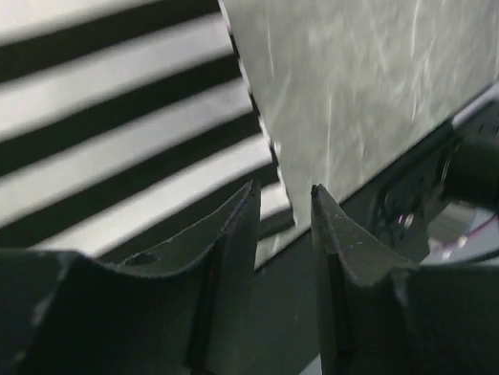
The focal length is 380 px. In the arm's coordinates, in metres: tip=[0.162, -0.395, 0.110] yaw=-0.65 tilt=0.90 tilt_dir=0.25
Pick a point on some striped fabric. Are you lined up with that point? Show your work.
Striped fabric: at (130, 133)
Going straight down, the gripper lands at: (192, 149)
Error right in the picture: about -0.034 m
Error up in the picture: about 0.014 m
Picture right, in the arm's axes = (cos(yaw), sin(yaw)) = (cos(-0.65), sin(-0.65)) = (0.796, -0.605)
Picture up, in the arm's axes = (-sin(yaw), cos(yaw)) = (0.605, 0.796)
Move = error right * picture right + error up * picture up = -0.034 * (0.796, -0.605) + 0.014 * (0.605, 0.796) = (-0.019, 0.032) m
New position = tip + move = (0.162, -0.395) + (-0.019, 0.032) = (0.143, -0.363) m
Distance to move = sqrt((-0.019)^2 + 0.032^2) = 0.037 m
Lined up (within 0.02 m)? 0.037 >= 0.02, so no
